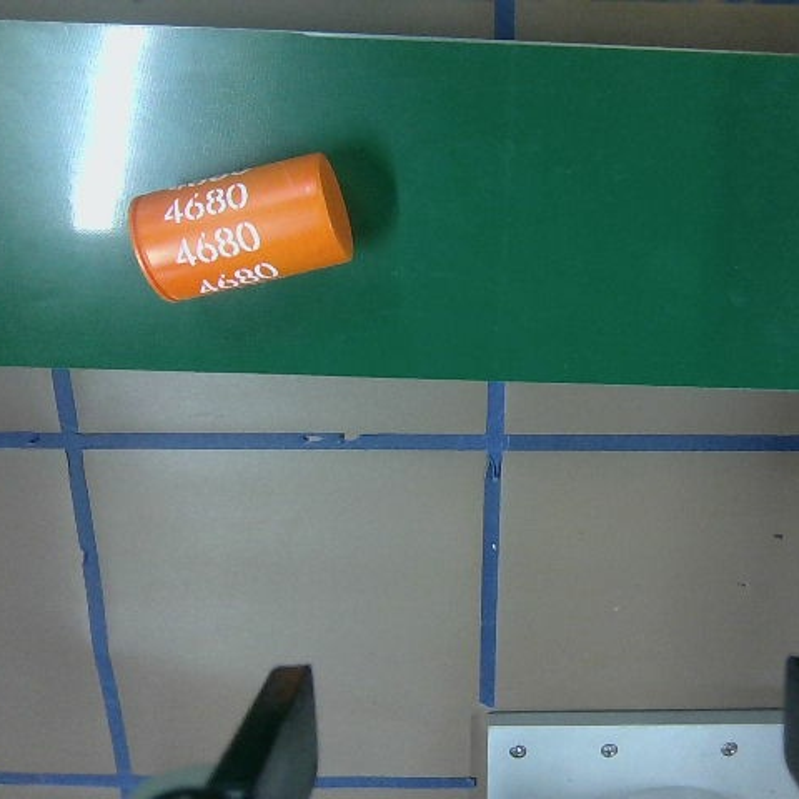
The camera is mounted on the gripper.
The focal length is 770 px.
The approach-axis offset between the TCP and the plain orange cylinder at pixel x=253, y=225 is 0.16 meters.
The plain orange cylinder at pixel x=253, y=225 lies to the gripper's left.
